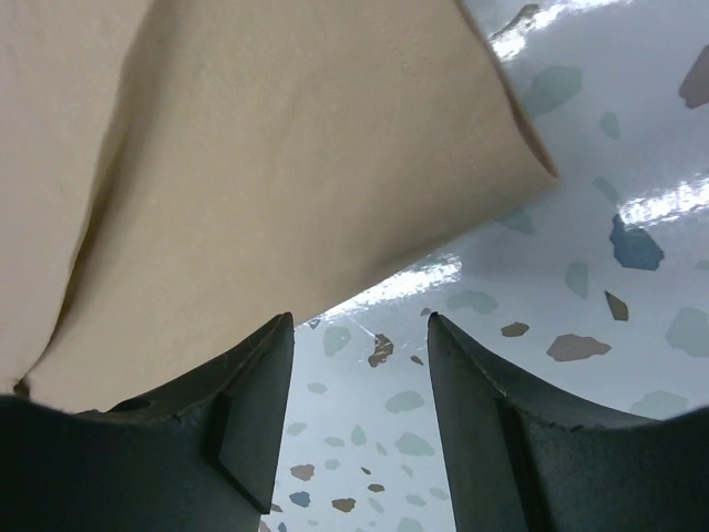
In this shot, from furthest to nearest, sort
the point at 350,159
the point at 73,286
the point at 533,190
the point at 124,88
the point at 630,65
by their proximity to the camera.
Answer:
the point at 73,286
the point at 124,88
the point at 350,159
the point at 533,190
the point at 630,65

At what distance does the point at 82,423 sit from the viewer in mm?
42

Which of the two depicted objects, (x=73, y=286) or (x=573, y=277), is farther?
(x=73, y=286)

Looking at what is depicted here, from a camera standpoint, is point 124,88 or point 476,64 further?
point 124,88

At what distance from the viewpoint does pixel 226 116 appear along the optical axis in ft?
0.59

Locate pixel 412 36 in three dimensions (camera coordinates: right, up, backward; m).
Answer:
(0.016, 0.077, -0.140)

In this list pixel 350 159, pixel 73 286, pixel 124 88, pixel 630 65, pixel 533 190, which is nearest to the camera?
pixel 630 65

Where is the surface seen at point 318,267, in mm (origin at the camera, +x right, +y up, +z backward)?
(-20, 2, -193)

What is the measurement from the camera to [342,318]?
19.9 cm

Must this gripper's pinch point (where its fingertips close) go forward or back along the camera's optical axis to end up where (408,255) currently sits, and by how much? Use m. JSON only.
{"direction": "forward", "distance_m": 0.024}

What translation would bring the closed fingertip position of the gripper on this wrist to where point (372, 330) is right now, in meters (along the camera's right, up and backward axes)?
(0.006, -0.008, -0.046)

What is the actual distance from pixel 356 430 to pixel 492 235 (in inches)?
5.04

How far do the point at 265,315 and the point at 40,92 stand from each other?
0.517 feet

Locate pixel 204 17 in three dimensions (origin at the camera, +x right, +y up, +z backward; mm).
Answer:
(-61, 98, -165)

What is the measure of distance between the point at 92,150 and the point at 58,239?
0.07m

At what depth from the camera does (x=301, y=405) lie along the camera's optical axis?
9.20 inches

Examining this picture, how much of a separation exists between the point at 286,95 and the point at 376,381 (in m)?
0.13

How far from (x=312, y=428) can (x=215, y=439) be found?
17.6 centimetres

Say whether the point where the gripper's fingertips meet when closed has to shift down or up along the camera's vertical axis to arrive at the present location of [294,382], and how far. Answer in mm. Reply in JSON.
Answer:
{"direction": "down", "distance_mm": 40}

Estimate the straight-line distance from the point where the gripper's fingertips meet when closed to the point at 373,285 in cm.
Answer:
3.9

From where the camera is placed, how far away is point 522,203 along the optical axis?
148 mm

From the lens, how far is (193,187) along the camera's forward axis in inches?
7.94

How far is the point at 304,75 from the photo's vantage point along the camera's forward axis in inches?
6.28

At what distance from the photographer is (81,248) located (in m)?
0.25

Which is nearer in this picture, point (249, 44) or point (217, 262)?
point (249, 44)

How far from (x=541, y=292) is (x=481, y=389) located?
87 millimetres

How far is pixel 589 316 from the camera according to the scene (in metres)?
0.15
